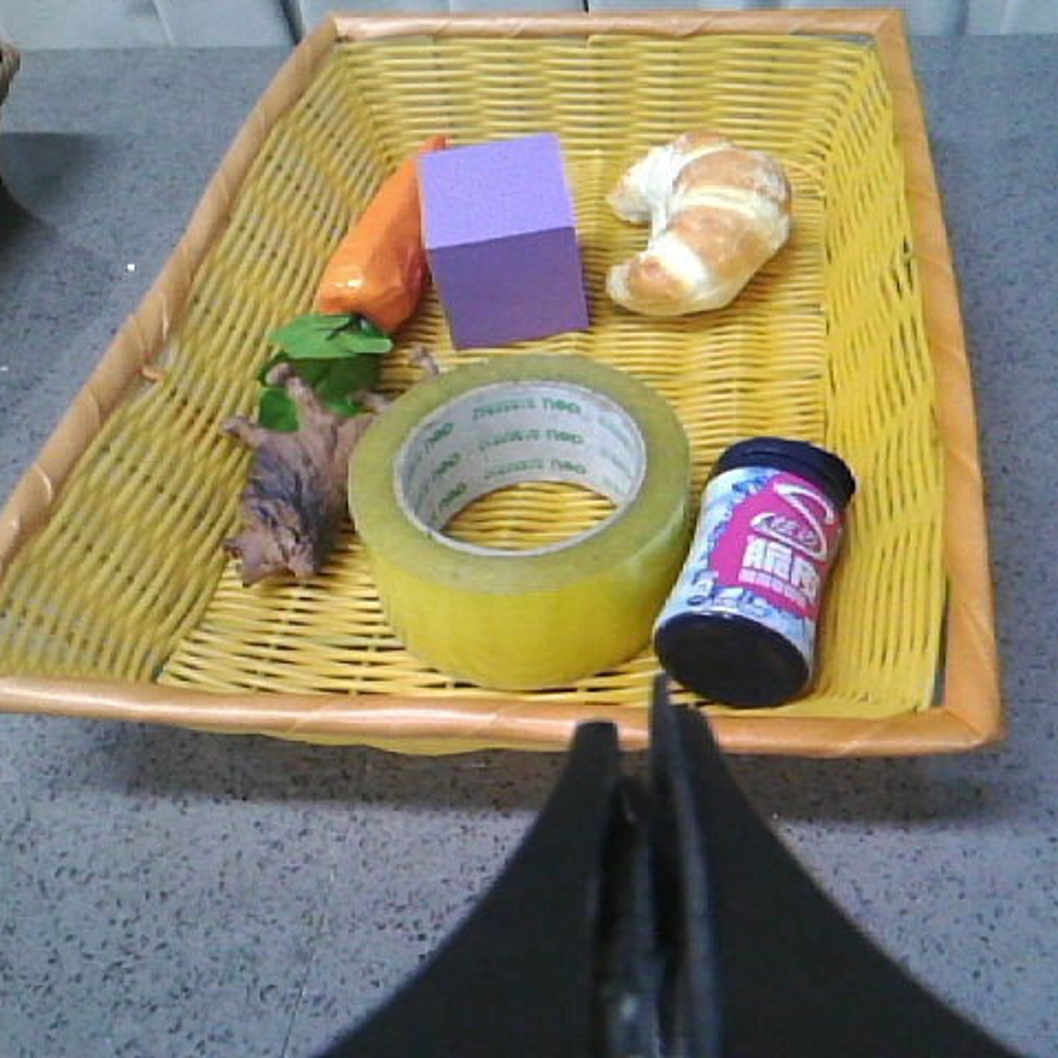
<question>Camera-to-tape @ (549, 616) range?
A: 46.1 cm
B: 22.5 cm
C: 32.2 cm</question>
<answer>C</answer>
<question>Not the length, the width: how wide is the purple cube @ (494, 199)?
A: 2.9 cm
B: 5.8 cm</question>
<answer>B</answer>
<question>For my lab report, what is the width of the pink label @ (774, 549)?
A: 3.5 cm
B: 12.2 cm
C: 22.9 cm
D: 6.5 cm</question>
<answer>A</answer>
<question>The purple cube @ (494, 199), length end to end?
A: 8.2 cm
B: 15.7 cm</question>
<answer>A</answer>
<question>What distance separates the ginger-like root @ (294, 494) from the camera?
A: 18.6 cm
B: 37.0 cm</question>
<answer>B</answer>
